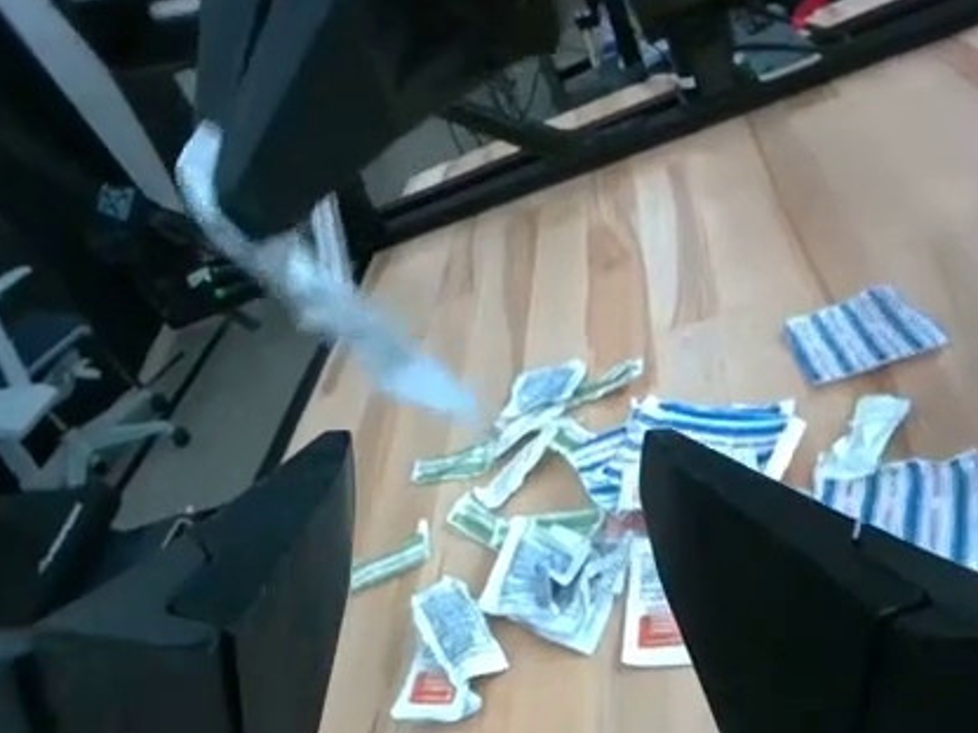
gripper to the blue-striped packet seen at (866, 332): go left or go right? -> right
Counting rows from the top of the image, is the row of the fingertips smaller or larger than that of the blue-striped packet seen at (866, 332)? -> larger
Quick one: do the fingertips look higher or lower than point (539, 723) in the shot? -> higher
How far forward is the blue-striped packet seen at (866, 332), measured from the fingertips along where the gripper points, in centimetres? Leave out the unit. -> 27.2
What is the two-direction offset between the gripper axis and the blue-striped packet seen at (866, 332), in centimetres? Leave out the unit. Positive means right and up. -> (20.6, -7.6)
